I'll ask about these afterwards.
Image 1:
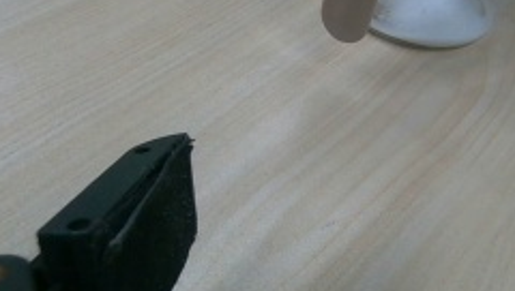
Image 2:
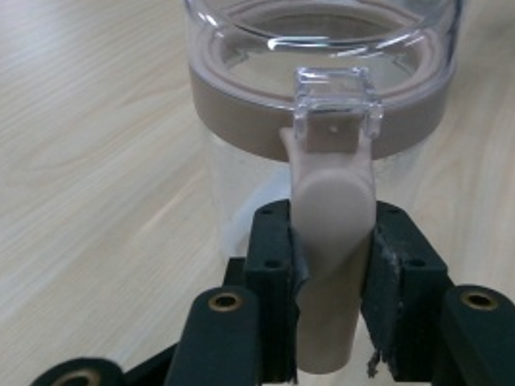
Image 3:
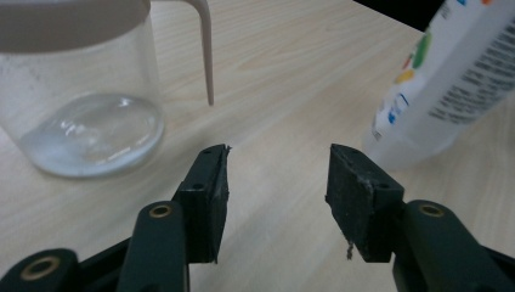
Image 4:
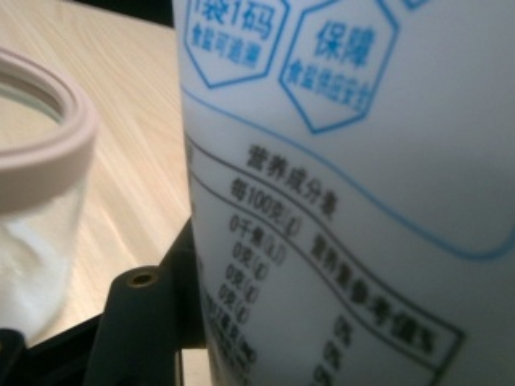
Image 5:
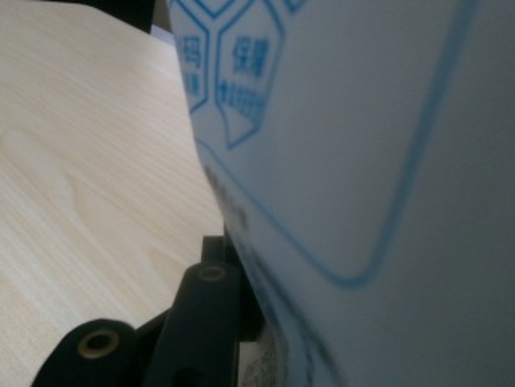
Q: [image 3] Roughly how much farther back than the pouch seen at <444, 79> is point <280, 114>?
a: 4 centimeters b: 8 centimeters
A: b: 8 centimeters
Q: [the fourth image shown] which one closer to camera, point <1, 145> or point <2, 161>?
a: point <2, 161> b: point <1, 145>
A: a: point <2, 161>
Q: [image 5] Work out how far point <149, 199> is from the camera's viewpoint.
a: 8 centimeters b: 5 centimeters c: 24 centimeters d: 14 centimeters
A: c: 24 centimeters
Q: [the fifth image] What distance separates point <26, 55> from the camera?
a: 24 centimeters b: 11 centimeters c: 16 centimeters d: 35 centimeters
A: d: 35 centimeters
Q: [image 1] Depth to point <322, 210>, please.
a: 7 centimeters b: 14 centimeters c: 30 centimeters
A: b: 14 centimeters
